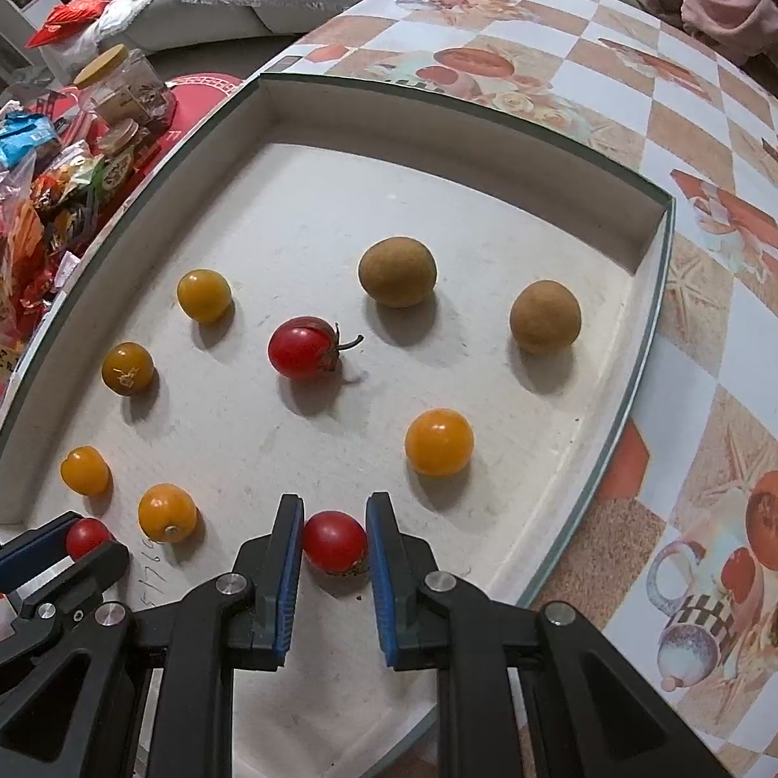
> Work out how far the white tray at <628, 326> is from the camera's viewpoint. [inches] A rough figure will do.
4 in
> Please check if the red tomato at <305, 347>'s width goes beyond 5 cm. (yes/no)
no
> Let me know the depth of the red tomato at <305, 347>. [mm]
126 mm
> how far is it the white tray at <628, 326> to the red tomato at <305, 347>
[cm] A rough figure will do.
12 cm
